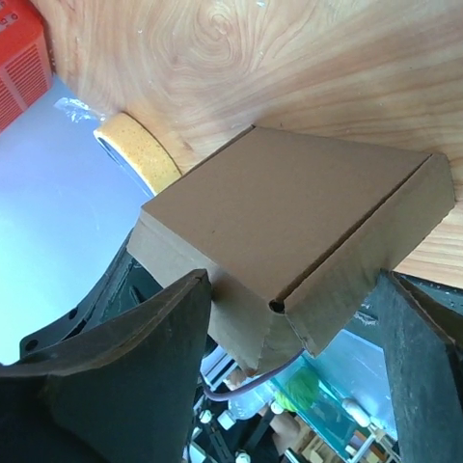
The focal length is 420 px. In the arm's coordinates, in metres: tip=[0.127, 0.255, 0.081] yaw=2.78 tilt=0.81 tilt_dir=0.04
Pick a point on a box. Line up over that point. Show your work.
Box: at (302, 211)
Spot straight below the gripper: (399, 158)
Error right in the picture ≈ -0.010 m
Error up in the picture ≈ 0.005 m (measured parallel to the ground, though from here the point appears below the landing spot)
Picture right, in the arm's axes = (cos(yaw), sin(yaw)) = (cos(2.78), sin(2.78)) = (-0.935, 0.354)
Picture up, in the arm's axes = (-sin(yaw), cos(yaw)) = (-0.354, -0.935)
Move = error right · picture right + error up · picture up = -0.010 · (-0.935, 0.354) + 0.005 · (-0.354, -0.935) = (0.008, -0.008) m
New position = tip + move = (0.127, 0.255) + (0.008, -0.008) = (0.135, 0.247) m
Distance to move = √(0.008² + (-0.008)²) = 0.011 m
Lined up to begin with (within 0.02 m)? 0.011 < 0.02, so yes
